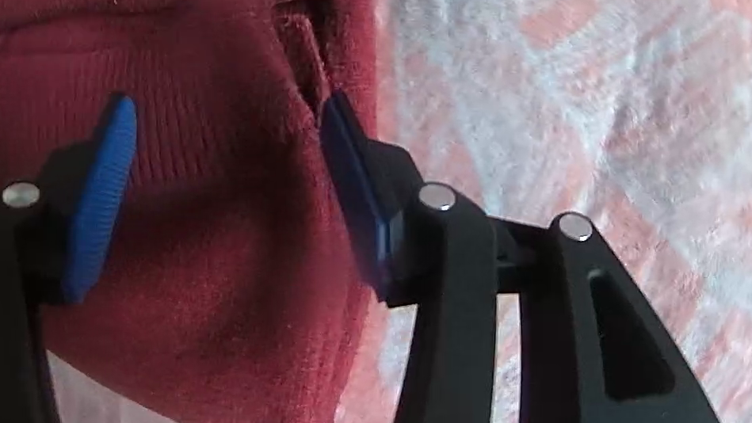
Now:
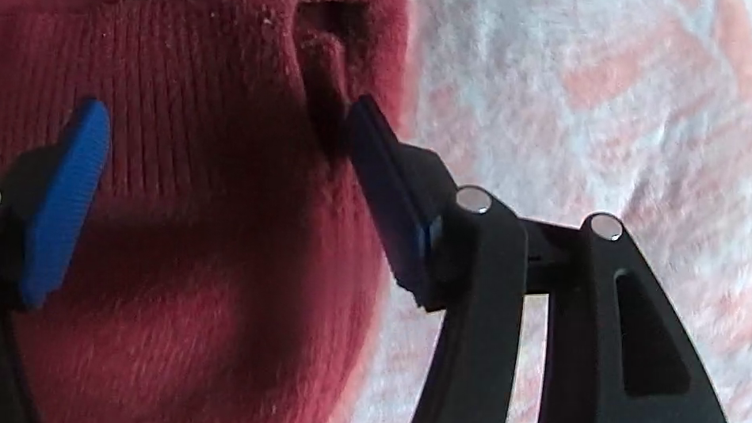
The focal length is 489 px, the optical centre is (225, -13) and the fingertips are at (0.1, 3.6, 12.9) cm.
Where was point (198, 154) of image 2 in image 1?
[211, 138]
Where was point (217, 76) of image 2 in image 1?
[222, 72]
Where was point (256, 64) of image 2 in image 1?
[249, 56]
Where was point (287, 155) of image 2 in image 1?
[283, 128]
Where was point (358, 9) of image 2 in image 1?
out of view
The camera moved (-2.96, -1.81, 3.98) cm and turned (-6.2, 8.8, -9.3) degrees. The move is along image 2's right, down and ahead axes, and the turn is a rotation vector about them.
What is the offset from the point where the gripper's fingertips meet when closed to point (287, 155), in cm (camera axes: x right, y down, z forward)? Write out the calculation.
In image 1: (283, 128)
Lens distortion: small
With the camera's turn undone = (283, 128) rotated by (6.2, -8.8, 9.3) degrees = (189, 73)
Parallax in x = 189 - 287 = -98 px
Pixels from centre = 189 - 225 = -36 px
Depth = (focal length * move right - pixels from centre * move ahead) / parallax = (489 * (-2.96) - (-36) * 3.98) / (-98) = (-1447.44 - (-143.28)) / (-98) = -1304.16 / (-98) = 13.3 cm
Right of the camera ~ 1.8 cm
Down from the camera ~ 4.8 cm
Offset = (right, down, depth) - fingertips = (1.8, 4.8, 13.3) - (0.1, 3.6, 12.9) = (1.7, 1.2, 0.4) cm
Between the fingers? maybe
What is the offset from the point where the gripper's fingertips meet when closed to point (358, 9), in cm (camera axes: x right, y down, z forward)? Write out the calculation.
In image 1: out of view, so can't triangulate
Estimated depth ~ 14.8 cm
Right of the camera = (x - centre x) * depth / focal length = (358 - 225) * 14.8 / 489 = 4.0 cm
Down from the camera = (y - centre y) * depth / focal length = (9 - (-13)) * 14.8 / 489 = 0.7 cm
Offset = (right, down, depth) - fingertips = (4.0, 0.7, 14.8) - (0.1, 3.6, 12.9) = (3.9, -2.9, 1.9) cm
Between the fingers? no
